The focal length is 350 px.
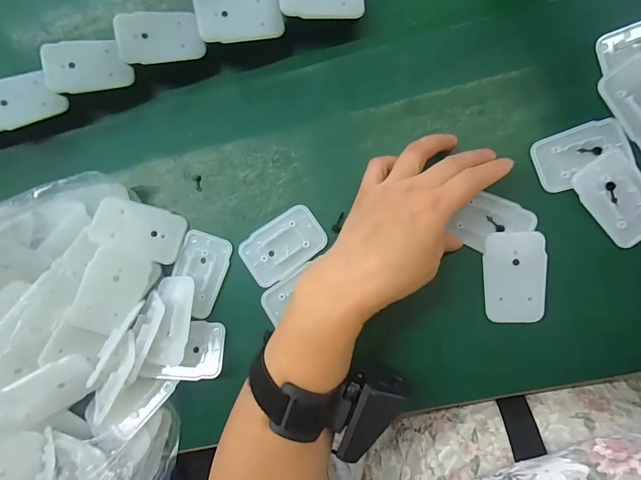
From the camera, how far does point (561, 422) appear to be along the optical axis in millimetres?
276

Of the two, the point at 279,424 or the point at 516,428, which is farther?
the point at 516,428

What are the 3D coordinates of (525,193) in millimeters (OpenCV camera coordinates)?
(164, -38, 280)

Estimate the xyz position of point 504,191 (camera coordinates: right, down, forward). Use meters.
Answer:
(0.149, -0.039, 0.282)

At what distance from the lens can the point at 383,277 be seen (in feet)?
0.690

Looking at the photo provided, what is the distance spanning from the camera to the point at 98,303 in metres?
0.276

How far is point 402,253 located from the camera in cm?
21.2

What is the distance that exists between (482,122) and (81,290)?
1.134 feet

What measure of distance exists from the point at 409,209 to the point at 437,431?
22.2cm

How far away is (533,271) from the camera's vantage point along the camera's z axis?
10.45 inches

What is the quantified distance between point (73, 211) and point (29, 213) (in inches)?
1.26

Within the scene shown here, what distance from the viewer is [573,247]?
10.81 inches

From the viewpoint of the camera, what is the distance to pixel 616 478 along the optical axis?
0.184m

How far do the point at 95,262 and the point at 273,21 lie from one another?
239mm

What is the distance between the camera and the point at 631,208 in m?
0.261

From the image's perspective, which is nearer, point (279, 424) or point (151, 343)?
point (279, 424)

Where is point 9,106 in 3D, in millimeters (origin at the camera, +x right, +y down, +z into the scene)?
(-258, -111, 289)

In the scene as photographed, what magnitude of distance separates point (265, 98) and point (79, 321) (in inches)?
9.33

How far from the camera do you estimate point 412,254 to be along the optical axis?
213 mm

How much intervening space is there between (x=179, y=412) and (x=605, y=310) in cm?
34.9
